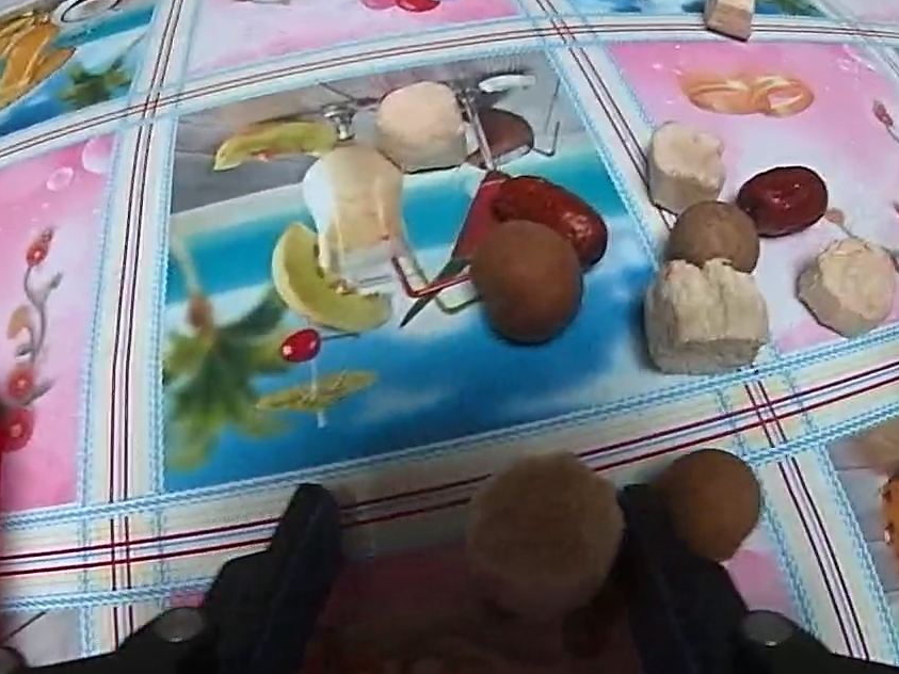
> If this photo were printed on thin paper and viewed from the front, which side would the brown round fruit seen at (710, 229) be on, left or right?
right
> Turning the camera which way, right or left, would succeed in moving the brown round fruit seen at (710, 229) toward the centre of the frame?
right
